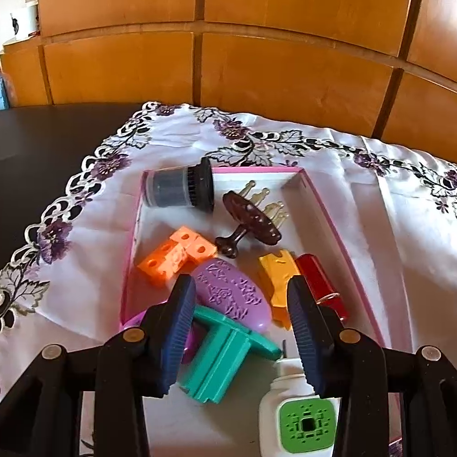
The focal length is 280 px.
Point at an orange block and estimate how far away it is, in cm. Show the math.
Location: (176, 254)
Opposite edges: (151, 282), (203, 236)
Size in the image = sqrt((203 - 151)^2 + (282 - 236)^2) = 69 px
Physical size: about 6.1 cm
Depth = focal length * physical size / size in the image = 280 * 6.1 / 69 = 24.8 cm
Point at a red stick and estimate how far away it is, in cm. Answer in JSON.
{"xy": [320, 282], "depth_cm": 22.2}
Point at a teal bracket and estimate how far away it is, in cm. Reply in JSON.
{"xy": [228, 355], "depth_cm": 16.4}
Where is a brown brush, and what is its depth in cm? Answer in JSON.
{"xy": [251, 223], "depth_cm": 23.8}
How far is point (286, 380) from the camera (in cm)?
14.9
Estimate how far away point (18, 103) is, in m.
0.56
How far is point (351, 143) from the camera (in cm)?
45.6
